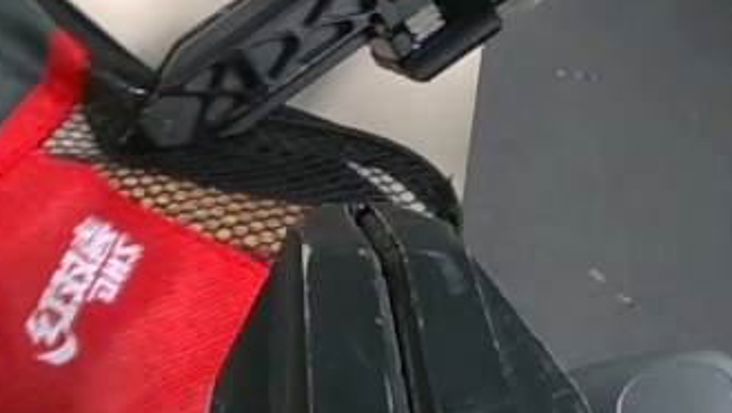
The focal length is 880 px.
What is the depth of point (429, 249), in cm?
8.0
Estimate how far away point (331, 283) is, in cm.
7.5
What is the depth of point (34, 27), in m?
0.24
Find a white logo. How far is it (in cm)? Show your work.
Position in the image: (100, 256)
Endpoints: (39, 356), (115, 230)
Span in pixels = √((115 - 39)² + (356 - 230)²) = 147 px
Real span ≈ 3.5 cm
Distance = focal length · real span / span in pixels = 880 · 3.5 / 147 = 21.0 cm
